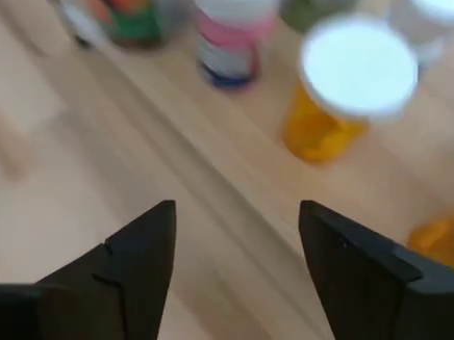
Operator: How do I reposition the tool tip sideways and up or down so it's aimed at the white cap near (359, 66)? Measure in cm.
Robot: Right: 4.9 centimetres, then up: 4.2 centimetres
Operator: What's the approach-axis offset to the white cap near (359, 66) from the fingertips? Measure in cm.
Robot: About 4.2 centimetres
